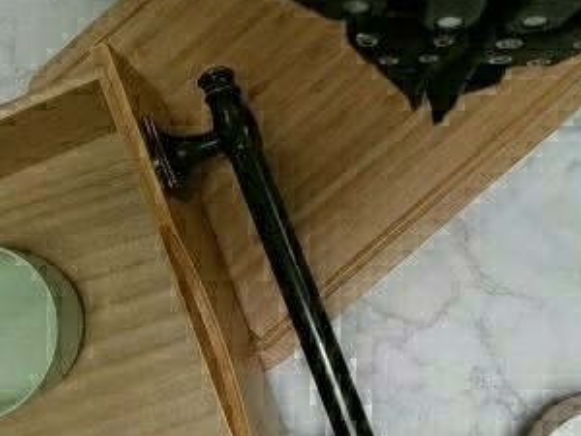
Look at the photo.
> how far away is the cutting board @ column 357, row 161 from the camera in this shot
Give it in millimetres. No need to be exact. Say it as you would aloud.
Four hundred forty millimetres
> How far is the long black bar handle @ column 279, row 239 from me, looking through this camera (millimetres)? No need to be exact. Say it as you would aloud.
Three hundred sixty-five millimetres
